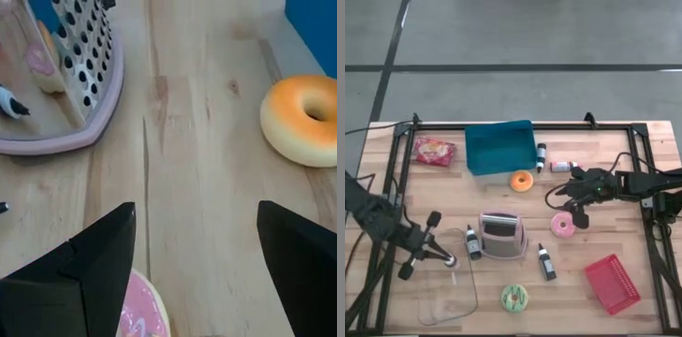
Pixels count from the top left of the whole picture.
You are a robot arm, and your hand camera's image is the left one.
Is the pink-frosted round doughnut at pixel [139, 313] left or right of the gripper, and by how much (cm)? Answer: Looks like 2.9 cm to the left.
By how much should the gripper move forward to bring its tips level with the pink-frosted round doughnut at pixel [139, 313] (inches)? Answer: About 1.0 in, forward only.
